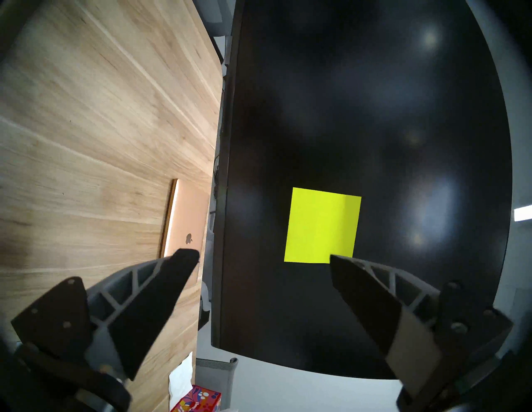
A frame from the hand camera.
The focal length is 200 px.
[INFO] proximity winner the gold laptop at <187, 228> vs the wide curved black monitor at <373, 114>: the wide curved black monitor
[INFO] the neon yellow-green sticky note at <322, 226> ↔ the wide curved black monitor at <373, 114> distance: 13.3 cm
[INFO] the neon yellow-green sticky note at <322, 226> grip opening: 7.4 cm
